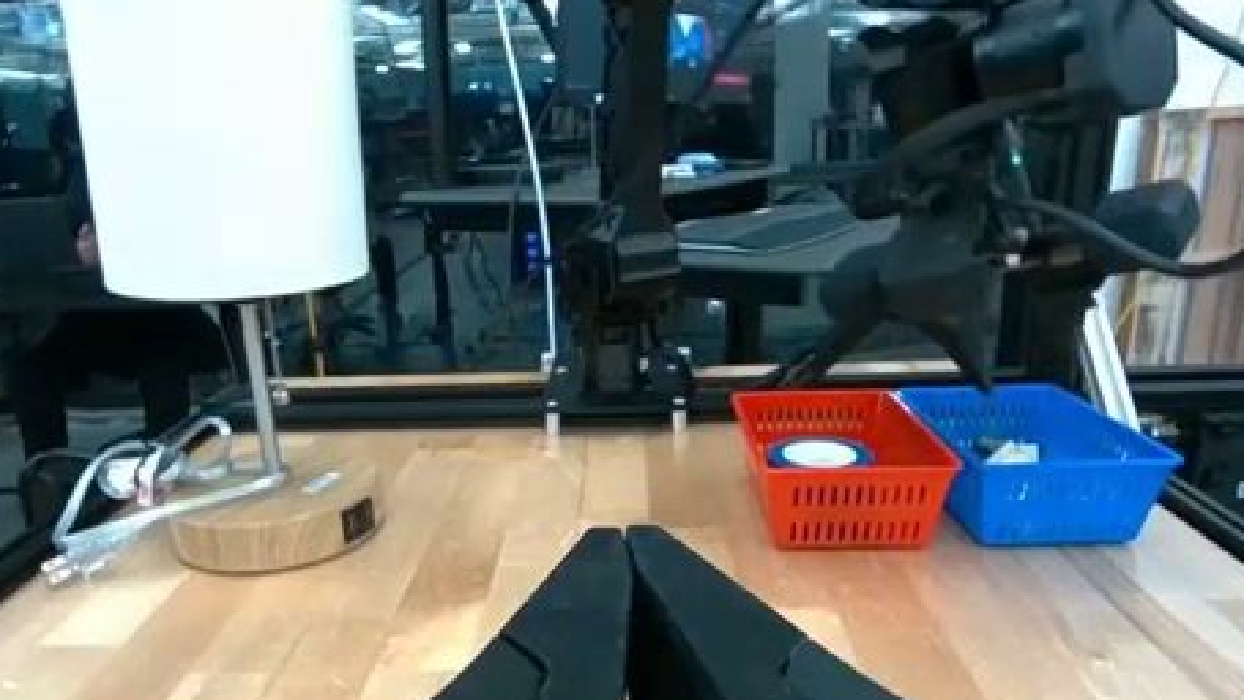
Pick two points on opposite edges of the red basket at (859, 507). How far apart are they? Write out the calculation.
Real size: about 11.6 cm
Edge pixels: (753, 470), (958, 470)
Size in the image = 958 - 753 = 205 px
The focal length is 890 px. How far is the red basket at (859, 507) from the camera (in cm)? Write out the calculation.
Depth = focal length * real size / size in the image = 890 * 11.6 / 205 = 50.4 cm
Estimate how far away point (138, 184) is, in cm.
46.2
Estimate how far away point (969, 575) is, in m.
0.491
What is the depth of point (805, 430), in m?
0.656
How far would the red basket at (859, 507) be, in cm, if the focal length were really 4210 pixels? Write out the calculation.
Depth = focal length * real size / size in the image = 4210 * 11.6 / 205 = 238.2 cm
